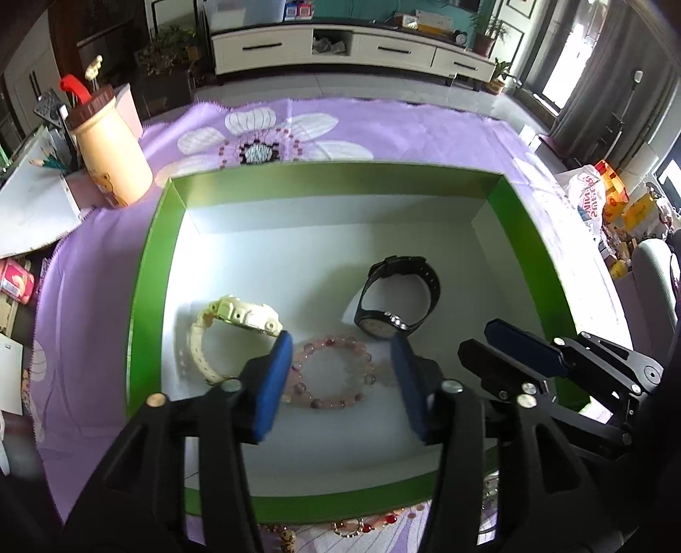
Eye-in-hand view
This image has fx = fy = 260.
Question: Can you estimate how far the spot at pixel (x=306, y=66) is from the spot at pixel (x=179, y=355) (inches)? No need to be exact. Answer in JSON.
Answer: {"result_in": 70}

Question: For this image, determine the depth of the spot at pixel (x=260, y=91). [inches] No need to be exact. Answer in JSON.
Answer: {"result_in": 47}

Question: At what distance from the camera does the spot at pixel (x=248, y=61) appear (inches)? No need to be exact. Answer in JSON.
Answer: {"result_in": 44}

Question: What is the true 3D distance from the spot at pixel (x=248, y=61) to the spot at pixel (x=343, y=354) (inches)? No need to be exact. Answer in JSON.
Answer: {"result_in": 68}

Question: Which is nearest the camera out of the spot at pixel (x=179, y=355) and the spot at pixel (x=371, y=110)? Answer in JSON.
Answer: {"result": "spot at pixel (x=179, y=355)"}

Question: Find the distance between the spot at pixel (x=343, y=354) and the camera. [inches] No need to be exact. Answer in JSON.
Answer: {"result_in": 7}

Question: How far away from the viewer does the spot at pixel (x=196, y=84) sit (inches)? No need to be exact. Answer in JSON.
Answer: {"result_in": 46}

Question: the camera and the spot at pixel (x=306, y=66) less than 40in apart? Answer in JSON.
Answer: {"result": false}

